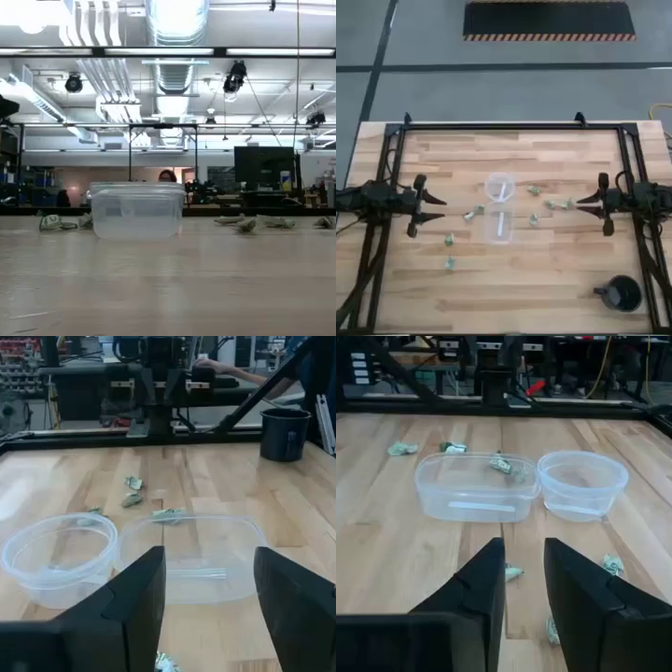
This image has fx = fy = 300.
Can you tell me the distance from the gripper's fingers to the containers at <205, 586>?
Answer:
9.9in
